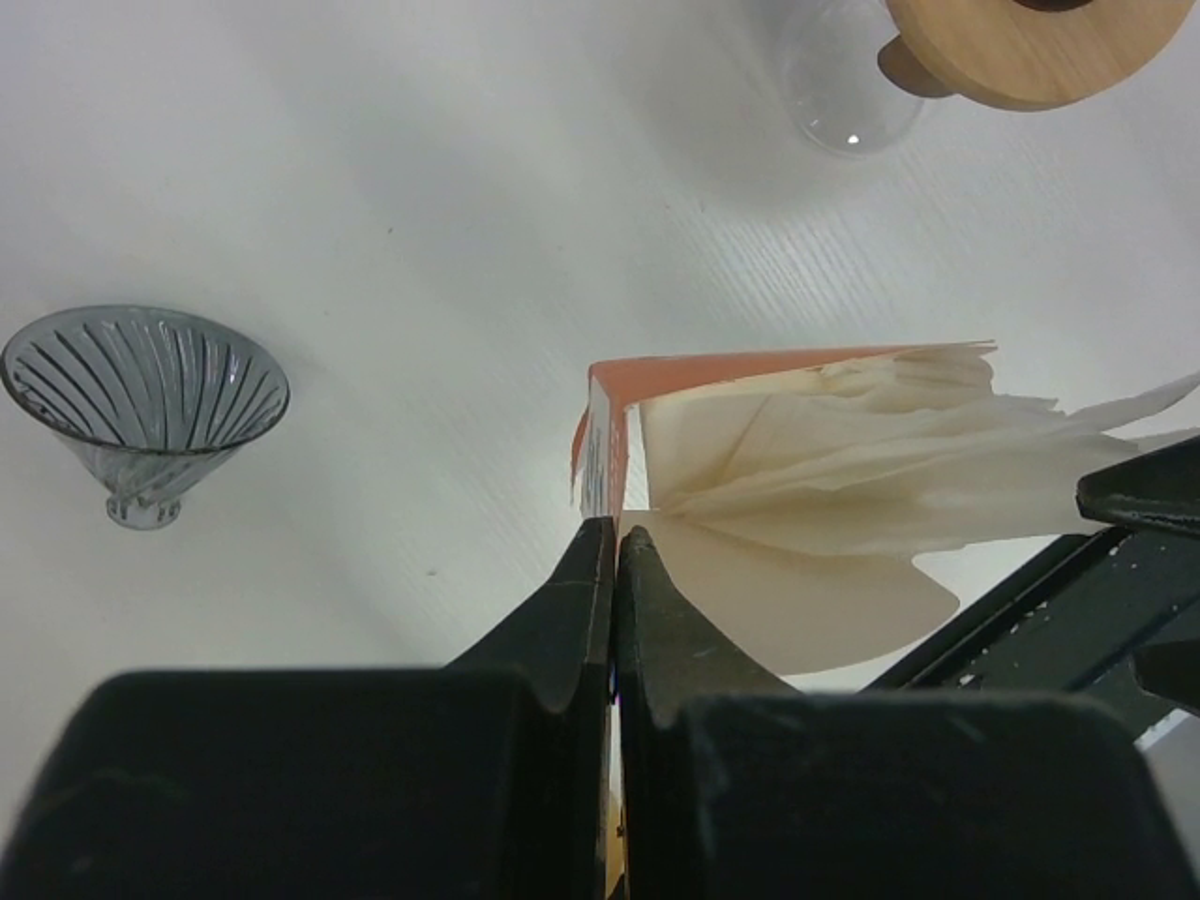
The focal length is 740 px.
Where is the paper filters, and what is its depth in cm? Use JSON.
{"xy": [844, 479], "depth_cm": 17.1}
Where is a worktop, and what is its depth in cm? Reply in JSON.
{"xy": [377, 169], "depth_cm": 36.7}
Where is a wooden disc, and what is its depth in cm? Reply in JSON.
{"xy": [1022, 42], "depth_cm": 25.0}
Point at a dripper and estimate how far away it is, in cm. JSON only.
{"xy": [149, 398], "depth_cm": 35.8}
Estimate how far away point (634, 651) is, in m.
0.083
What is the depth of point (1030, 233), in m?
0.412
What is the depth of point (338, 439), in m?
0.385
